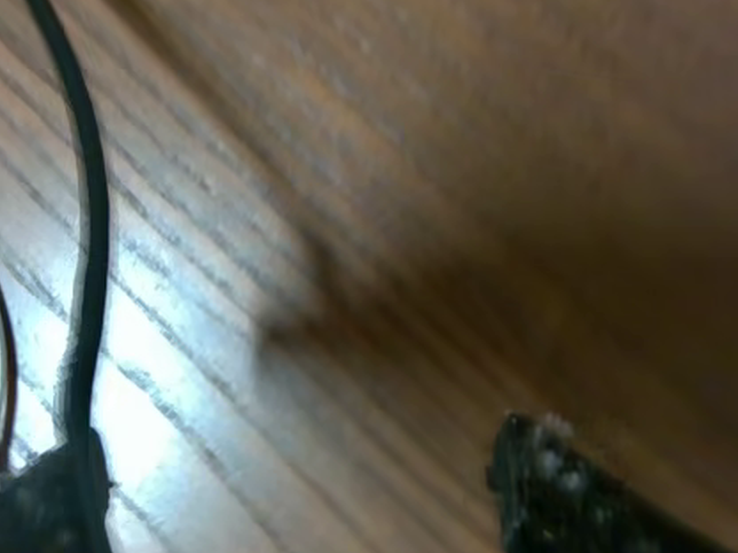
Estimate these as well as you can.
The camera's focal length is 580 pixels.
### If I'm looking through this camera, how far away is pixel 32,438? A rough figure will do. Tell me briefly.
The depth is 5 inches.

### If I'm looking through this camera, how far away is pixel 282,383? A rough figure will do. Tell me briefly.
The depth is 5 inches.

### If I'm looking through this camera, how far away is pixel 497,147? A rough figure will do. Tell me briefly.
The depth is 4 inches.

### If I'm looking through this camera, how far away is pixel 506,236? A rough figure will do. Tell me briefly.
The depth is 4 inches.

